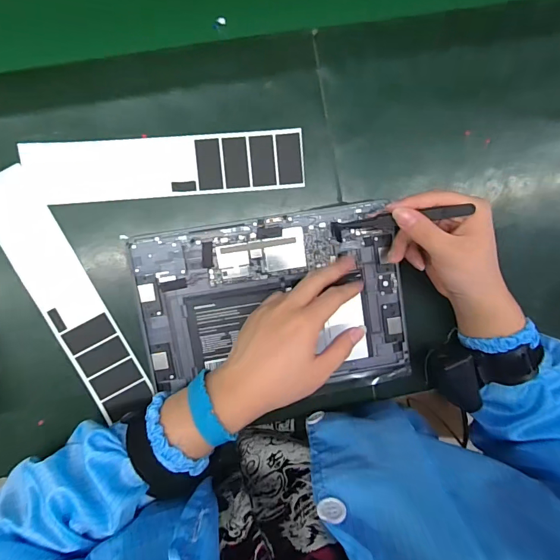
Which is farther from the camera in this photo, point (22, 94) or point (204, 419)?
point (22, 94)

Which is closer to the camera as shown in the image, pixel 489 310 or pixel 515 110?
pixel 489 310

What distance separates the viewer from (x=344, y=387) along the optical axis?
0.40 m

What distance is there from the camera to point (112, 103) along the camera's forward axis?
0.38 m

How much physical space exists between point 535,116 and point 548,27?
8.8 cm

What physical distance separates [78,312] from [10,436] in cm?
14.3

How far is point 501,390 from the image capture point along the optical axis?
385 millimetres

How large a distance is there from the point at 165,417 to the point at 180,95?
0.966 feet

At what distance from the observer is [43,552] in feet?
0.95

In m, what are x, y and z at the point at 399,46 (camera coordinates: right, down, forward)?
(0.121, -0.237, 0.397)

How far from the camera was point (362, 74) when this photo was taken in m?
0.40

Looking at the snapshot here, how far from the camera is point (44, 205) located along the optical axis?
38.3 centimetres

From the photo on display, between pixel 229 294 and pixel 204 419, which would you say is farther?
pixel 229 294

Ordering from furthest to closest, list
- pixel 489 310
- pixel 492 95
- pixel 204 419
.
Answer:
pixel 492 95 → pixel 489 310 → pixel 204 419

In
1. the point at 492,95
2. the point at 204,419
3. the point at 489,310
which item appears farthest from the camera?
the point at 492,95

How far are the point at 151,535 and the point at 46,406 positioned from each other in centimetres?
20.0

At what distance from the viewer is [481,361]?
1.262ft

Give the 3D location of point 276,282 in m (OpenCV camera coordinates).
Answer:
(-0.004, 0.002, 0.382)

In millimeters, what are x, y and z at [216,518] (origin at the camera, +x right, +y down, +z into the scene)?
(-46, 170, 279)

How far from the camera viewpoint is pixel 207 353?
382 millimetres

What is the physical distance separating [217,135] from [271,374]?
23.8cm

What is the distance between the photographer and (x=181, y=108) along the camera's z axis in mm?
378

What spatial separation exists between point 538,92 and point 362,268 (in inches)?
10.58
